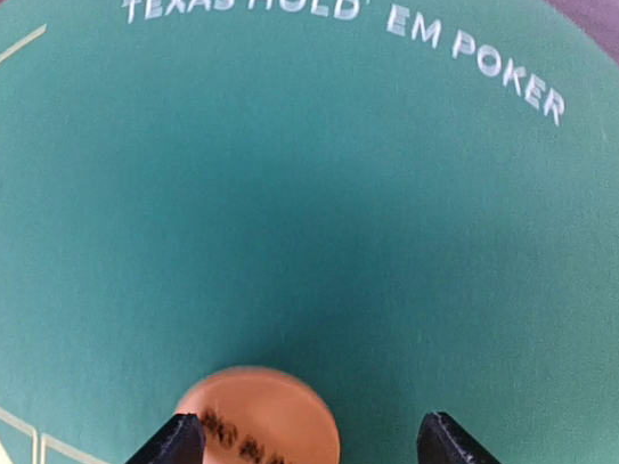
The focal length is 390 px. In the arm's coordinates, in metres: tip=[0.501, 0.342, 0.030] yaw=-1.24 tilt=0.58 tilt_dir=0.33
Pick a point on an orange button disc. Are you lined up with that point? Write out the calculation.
Orange button disc: pixel (259, 439)
Where the gripper would land: (310, 435)
Offset right in the picture ≈ -0.014 m
Offset up in the picture ≈ -0.001 m
Picture right, in the arm's axes = (cos(yaw), sin(yaw)) = (cos(-1.24), sin(-1.24)) = (0.325, -0.946)
Picture up, in the arm's axes = (-sin(yaw), cos(yaw)) = (0.946, 0.325)
Move = offset right · picture right + offset up · picture up = -0.014 · (0.325, -0.946) + (-0.001) · (0.946, 0.325) = (-0.005, 0.013) m
New position = tip + move = (0.501, 0.342) + (-0.005, 0.013) = (0.496, 0.355) m
Length of the move = √((-0.005)² + 0.013²) = 0.014 m
Lined up (within 0.02 m)? 0.014 < 0.02, so yes
